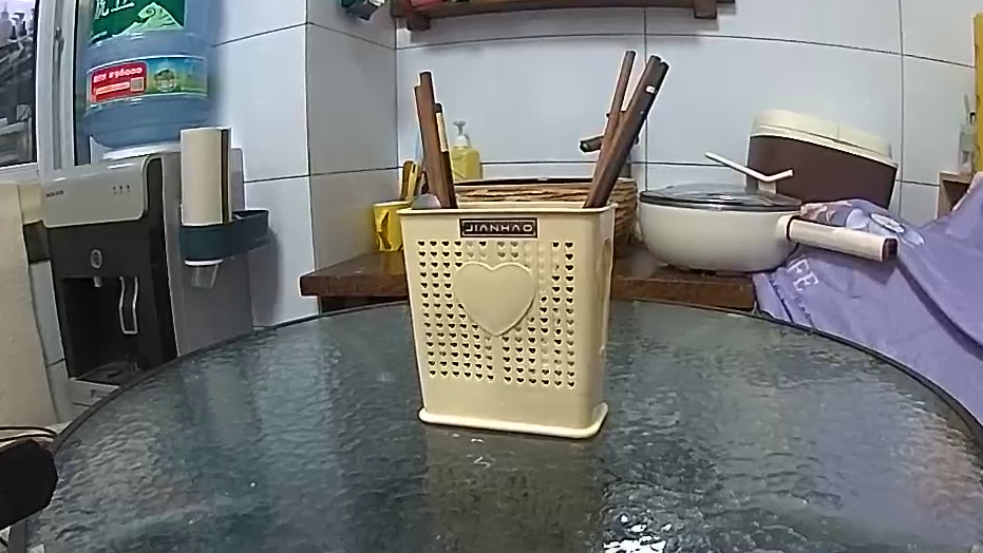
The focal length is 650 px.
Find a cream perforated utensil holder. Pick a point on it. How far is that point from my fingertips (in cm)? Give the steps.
Where the fingertips would meet: pixel (551, 549), depth ≈ 12.9 cm
Cream perforated utensil holder: pixel (508, 287), depth ≈ 42.1 cm
Ahead = object depth - fingertip depth = 42.1 - 12.9 = 29.2 cm
Right of the fingertips ≈ -2.5 cm
Down from the fingertips ≈ -9.1 cm
Total distance = √(ahead² + right² + down²) = √(29.2² + (-2.5)² + (-9.1)²) = 30.7 cm
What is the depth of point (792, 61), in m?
1.243
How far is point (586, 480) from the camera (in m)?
0.392
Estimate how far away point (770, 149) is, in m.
1.116
